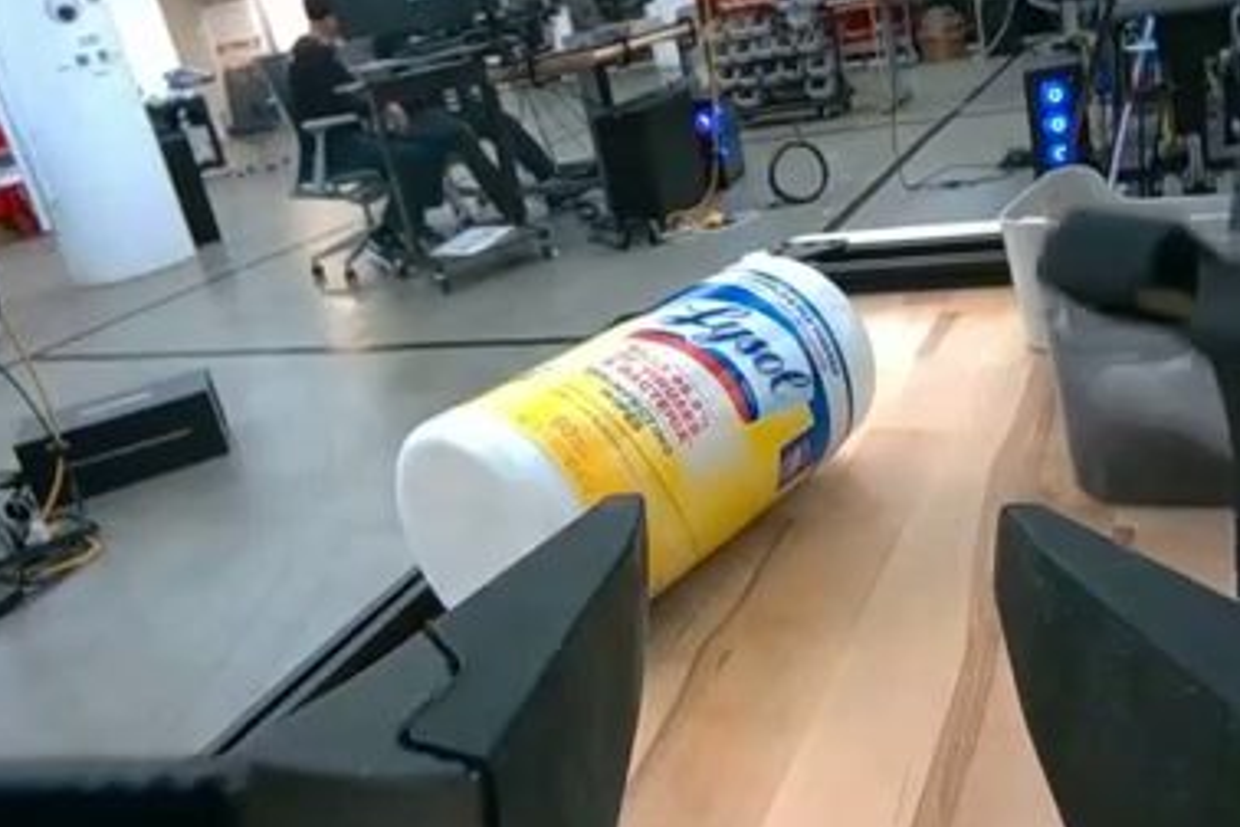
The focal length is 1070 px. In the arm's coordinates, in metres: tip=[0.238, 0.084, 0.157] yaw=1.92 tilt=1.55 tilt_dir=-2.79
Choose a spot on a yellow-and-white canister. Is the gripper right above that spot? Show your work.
Yellow-and-white canister: at (638, 415)
Spot straight below the gripper: below the image
Offset right in the image ≈ -0.069 m
Offset up in the image ≈ 0.296 m
Image right, in the arm's axes = (cos(yaw), sin(yaw)) = (cos(1.92), sin(1.92)) = (-0.342, 0.940)
Image up, in the arm's axes = (-sin(yaw), cos(yaw)) = (-0.940, -0.342)
Move = offset right × image right + offset up × image up = -0.069 × (-0.342, 0.940) + 0.296 × (-0.940, -0.342) = (-0.255, -0.166) m
New position = tip + move = (0.238, 0.084) + (-0.255, -0.166) = (-0.017, -0.082) m
Length of the move = √((-0.255)² + (-0.166)²) = 0.304 m
Lined up (within 0.02 m)? 0.304 ≥ 0.02, so no
